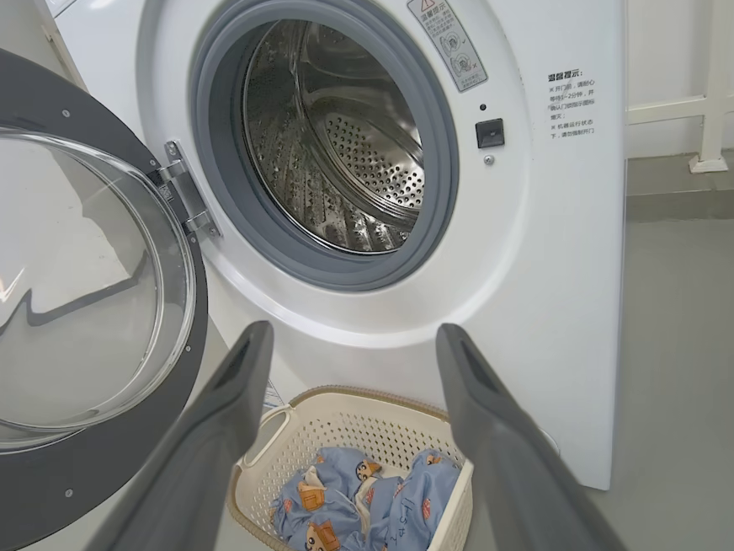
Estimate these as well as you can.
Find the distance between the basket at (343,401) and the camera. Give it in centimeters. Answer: 59.8 cm.
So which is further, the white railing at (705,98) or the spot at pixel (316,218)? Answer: The white railing at (705,98).
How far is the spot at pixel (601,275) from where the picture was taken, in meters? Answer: 0.347 m.
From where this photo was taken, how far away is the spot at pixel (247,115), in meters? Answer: 0.520 m.
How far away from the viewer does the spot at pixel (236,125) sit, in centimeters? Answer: 50.7 cm.
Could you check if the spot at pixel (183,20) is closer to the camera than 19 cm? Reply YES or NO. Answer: NO.
